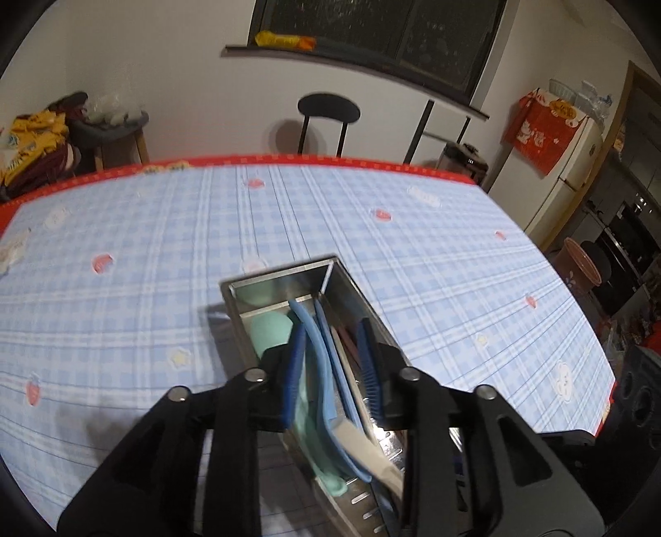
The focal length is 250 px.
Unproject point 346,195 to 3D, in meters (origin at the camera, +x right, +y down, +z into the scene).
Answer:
(0.023, -0.102, 0.362)

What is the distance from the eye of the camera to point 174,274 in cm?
20.6

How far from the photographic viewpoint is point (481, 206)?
482mm

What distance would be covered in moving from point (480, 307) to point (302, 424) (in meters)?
0.243

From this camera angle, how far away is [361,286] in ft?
0.819

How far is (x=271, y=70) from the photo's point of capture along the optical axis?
80.0 centimetres

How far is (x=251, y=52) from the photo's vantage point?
2.333 ft

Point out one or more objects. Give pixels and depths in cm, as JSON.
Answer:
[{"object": "checked tablecloth", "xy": [124, 255], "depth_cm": 20.1}, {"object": "steel tray", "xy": [351, 285], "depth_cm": 19.5}]

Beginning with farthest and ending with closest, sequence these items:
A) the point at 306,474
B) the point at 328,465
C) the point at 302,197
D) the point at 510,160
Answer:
the point at 510,160
the point at 302,197
the point at 328,465
the point at 306,474

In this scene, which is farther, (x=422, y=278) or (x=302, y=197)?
(x=302, y=197)

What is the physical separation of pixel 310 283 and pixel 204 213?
162 mm

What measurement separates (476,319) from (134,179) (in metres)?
0.507

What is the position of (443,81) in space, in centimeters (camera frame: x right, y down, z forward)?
(69.0, -113.3, 114.9)

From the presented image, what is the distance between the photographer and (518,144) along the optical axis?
4.141 ft

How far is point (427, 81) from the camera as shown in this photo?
1.114m

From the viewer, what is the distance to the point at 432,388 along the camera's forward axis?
2.77 inches

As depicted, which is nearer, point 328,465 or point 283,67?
point 328,465

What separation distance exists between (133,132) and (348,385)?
41.21 inches
